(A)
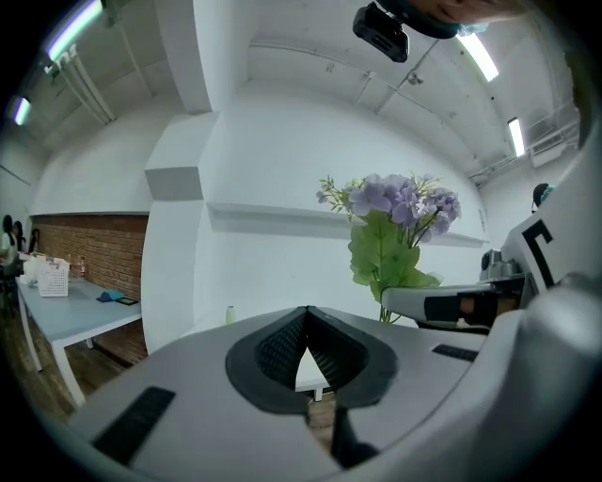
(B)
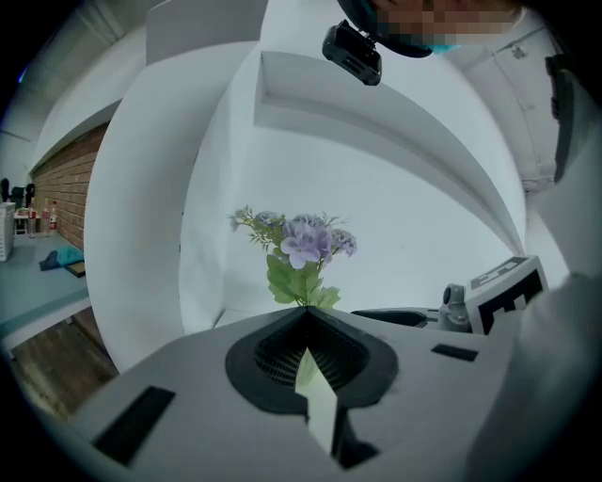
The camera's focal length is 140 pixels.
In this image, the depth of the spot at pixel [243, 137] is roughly 34cm.
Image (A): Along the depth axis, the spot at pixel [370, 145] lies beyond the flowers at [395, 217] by 24cm.
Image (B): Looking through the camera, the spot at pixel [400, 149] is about 43cm away.
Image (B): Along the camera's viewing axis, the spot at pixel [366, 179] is 42cm out.
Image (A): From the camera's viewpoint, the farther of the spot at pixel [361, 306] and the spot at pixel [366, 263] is the spot at pixel [361, 306].
